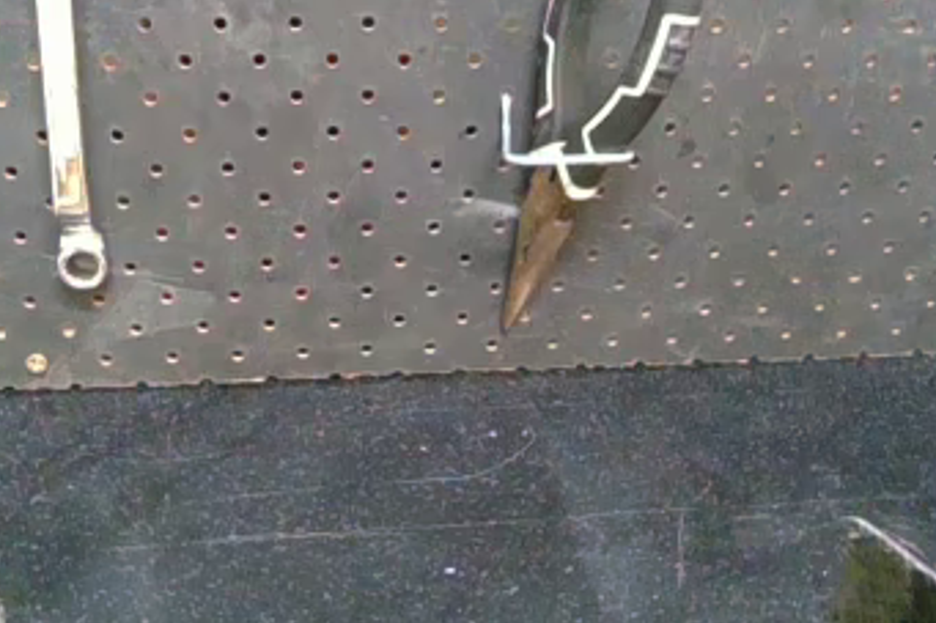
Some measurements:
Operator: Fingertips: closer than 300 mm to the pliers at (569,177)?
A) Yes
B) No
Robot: A) Yes
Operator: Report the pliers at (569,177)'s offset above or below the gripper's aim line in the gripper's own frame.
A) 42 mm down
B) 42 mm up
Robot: A) 42 mm down
